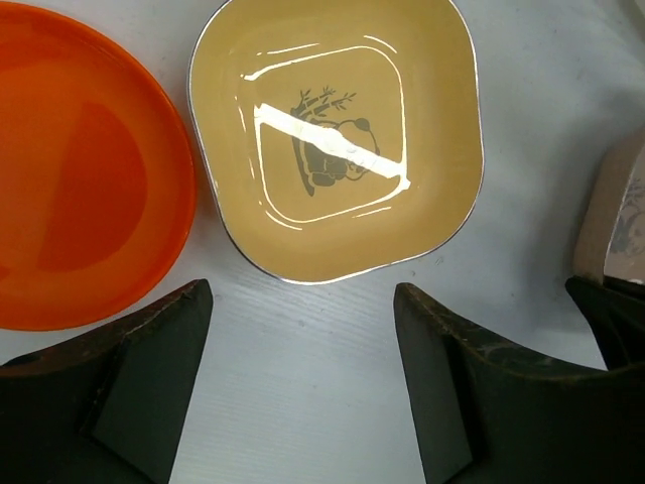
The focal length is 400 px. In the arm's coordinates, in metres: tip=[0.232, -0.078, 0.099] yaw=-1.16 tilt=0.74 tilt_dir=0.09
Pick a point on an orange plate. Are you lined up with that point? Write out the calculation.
Orange plate: at (81, 171)
Where the gripper would land, going straight down: (274, 257)
Offset right in the picture ≈ -0.093 m
Offset up in the picture ≈ 0.045 m
Picture right, in the arm's axes = (cos(yaw), sin(yaw)) = (cos(-1.16), sin(-1.16)) = (0.399, -0.917)
Picture up, in the arm's axes = (-sin(yaw), cos(yaw)) = (0.917, 0.399)
Move = offset right × picture right + offset up × picture up = -0.093 × (0.399, -0.917) + 0.045 × (0.917, 0.399) = (0.004, 0.103) m
Goal = tip + move = (0.232, -0.078) + (0.004, 0.103) = (0.236, 0.025) m
Distance to move = √(0.004² + 0.103²) = 0.103 m
Lined up (within 0.02 m)? 0.103 ≥ 0.02, so no
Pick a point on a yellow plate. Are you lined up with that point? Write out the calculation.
Yellow plate: at (333, 151)
Where the gripper would land, going straight down: (274, 257)
Offset right in the picture ≈ 0.039 m
Offset up in the picture ≈ 0.055 m
Picture right, in the arm's axes = (cos(yaw), sin(yaw)) = (cos(-1.16), sin(-1.16)) = (0.399, -0.917)
Picture up, in the arm's axes = (-sin(yaw), cos(yaw)) = (0.917, 0.399)
Move = offset right × picture right + offset up × picture up = 0.039 × (0.399, -0.917) + 0.055 × (0.917, 0.399) = (0.066, -0.014) m
Goal = tip + move = (0.232, -0.078) + (0.066, -0.014) = (0.298, -0.092) m
Distance to move = √(0.066² + (-0.014)²) = 0.067 m
Lined up (within 0.02 m)? 0.067 ≥ 0.02, so no
